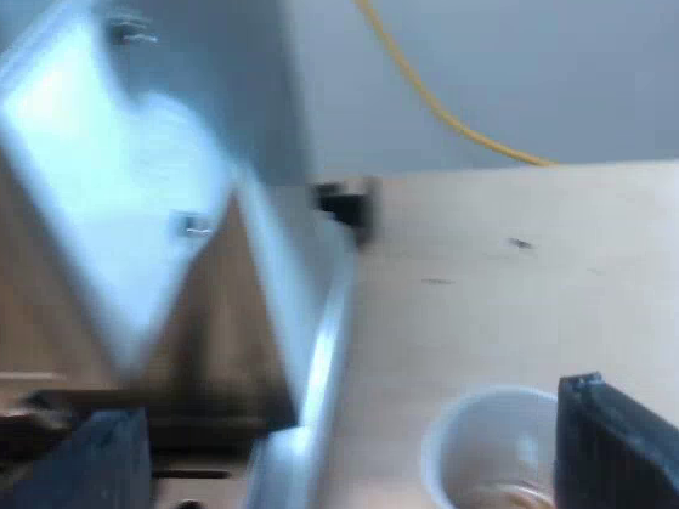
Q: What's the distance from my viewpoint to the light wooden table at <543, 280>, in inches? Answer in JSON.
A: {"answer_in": 21.5}
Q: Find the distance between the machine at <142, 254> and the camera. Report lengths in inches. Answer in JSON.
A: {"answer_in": 9.2}
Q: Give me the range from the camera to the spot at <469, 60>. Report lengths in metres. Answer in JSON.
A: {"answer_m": 1.053}
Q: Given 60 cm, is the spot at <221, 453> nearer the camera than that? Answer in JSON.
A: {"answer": true}
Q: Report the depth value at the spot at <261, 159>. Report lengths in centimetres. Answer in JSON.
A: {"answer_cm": 34.7}
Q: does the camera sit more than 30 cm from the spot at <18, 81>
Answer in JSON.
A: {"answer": false}
